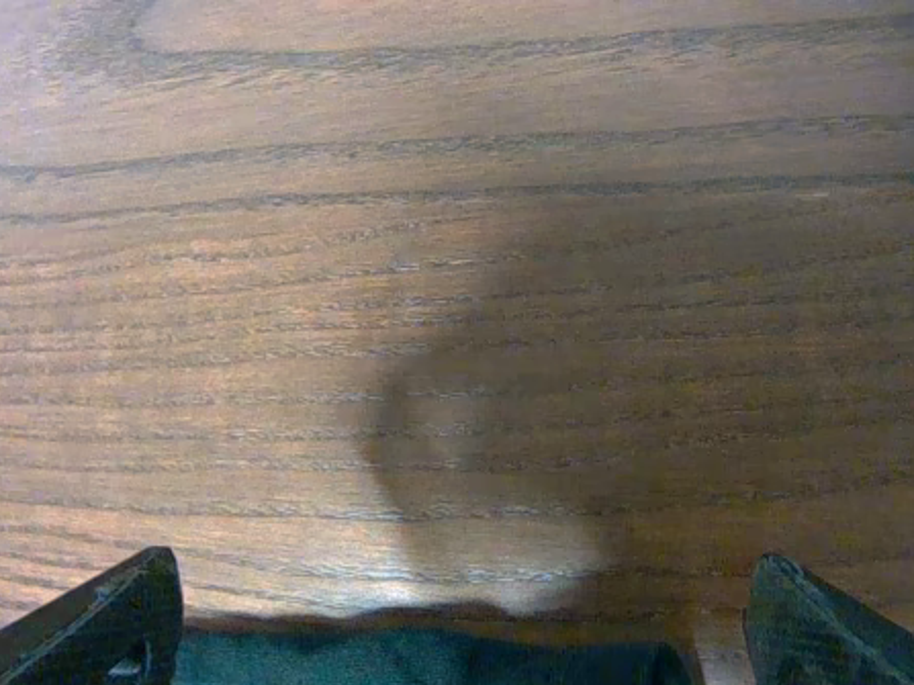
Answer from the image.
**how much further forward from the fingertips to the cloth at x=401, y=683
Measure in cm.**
1.3 cm

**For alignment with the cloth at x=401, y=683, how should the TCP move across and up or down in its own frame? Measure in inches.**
0.4 in left; 1.2 in down

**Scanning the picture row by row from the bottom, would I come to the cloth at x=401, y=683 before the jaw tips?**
yes

